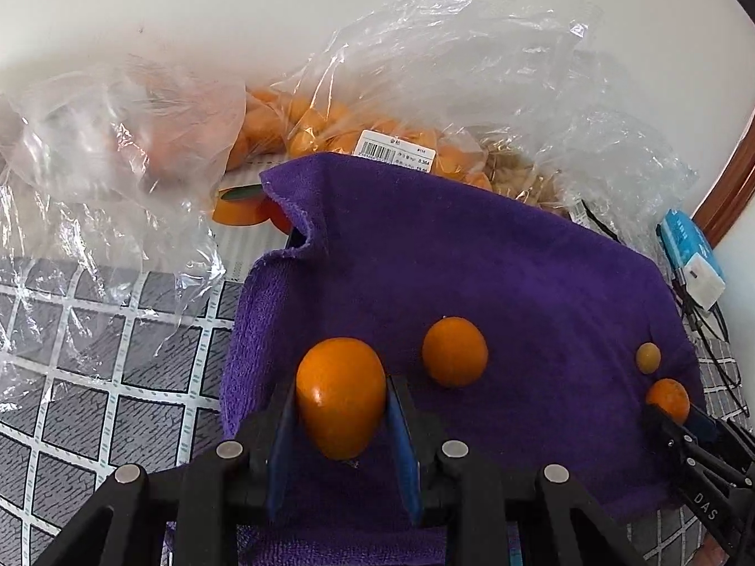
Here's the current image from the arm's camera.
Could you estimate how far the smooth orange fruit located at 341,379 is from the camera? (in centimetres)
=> 10.3cm
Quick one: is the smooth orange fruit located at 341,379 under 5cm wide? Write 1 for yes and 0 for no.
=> 1
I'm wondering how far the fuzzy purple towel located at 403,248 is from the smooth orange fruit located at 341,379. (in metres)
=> 0.122m
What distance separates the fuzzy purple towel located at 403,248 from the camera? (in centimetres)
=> 20.6cm
